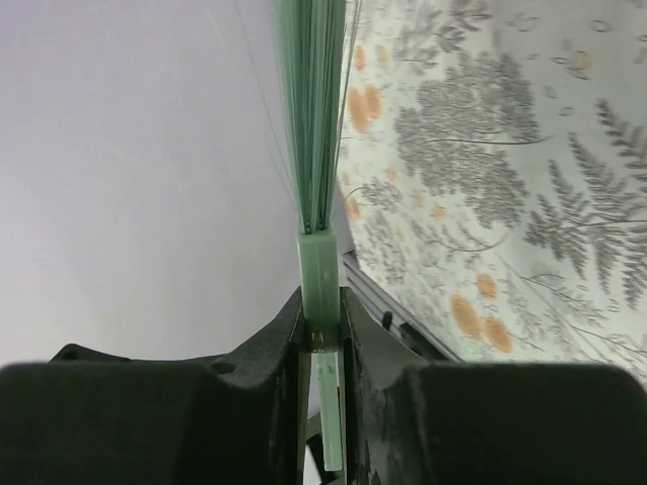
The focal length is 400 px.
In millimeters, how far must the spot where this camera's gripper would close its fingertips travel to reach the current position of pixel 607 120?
134

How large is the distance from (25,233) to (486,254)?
55.1 cm

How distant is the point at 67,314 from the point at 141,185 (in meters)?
0.215

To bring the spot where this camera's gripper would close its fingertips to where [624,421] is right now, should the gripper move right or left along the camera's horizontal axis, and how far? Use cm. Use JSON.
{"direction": "right", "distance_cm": 2.6}

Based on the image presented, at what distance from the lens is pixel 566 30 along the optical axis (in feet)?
0.526

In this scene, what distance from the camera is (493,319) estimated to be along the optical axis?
28.8cm

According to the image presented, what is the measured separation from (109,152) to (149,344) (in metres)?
0.288

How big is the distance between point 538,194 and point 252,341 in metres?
0.177

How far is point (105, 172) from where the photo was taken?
0.510 m

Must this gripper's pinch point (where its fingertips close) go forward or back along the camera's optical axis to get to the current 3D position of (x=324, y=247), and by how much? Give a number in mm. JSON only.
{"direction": "back", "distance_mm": 48}

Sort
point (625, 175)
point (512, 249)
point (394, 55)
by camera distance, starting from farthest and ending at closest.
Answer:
point (394, 55)
point (512, 249)
point (625, 175)

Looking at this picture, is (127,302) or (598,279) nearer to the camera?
(598,279)

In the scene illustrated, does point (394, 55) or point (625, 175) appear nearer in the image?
point (625, 175)

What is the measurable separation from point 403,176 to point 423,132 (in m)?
0.059

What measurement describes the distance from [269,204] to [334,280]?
1.635ft

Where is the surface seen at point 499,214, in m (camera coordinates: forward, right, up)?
(0.240, 0.105, 0.020)

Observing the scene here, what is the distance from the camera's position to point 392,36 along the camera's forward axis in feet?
0.930

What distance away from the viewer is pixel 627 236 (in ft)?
0.546

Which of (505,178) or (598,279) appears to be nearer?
(598,279)

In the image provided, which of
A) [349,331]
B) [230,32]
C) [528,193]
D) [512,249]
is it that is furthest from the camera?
[230,32]

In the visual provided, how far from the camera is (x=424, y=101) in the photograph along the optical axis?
0.274 metres

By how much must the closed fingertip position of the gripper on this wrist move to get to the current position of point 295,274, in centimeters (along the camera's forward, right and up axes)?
(49.1, -4.9, -2.5)

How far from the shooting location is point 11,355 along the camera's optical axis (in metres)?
0.547

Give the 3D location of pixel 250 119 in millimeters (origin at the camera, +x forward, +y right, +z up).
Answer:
(543, -106, 175)

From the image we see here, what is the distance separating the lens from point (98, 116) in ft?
1.602

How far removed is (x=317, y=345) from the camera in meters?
0.114

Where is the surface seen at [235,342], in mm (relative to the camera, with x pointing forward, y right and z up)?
(644, -150, -155)
